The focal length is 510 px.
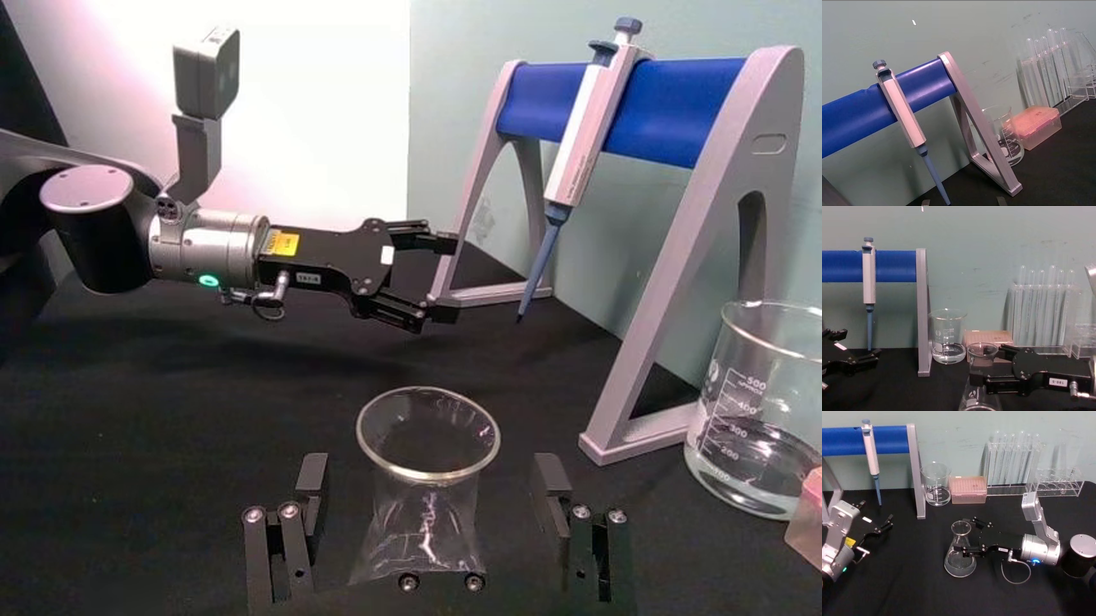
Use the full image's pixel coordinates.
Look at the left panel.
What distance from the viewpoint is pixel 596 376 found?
47.3 cm

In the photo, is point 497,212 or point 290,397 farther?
point 497,212

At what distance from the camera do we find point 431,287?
60.7 centimetres

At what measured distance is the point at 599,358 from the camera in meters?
0.504

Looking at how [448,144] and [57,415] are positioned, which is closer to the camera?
[57,415]

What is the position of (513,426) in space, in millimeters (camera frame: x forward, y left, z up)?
(401, -84, -94)

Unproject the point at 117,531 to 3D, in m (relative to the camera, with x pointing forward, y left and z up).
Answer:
(0.298, 0.173, -0.133)

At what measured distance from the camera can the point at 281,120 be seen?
3.283 feet

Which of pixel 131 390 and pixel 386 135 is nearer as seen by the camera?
pixel 131 390

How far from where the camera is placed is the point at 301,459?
0.359m

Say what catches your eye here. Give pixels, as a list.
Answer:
- flask [424, 441]

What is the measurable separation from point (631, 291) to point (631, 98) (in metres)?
0.222

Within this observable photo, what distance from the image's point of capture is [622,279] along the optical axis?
54.0 centimetres

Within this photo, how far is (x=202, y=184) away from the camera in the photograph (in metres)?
0.327

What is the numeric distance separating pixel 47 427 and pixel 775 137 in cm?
53.8

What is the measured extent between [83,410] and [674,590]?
433 millimetres

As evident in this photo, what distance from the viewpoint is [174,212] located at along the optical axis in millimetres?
346

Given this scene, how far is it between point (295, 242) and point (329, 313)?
21.5 cm
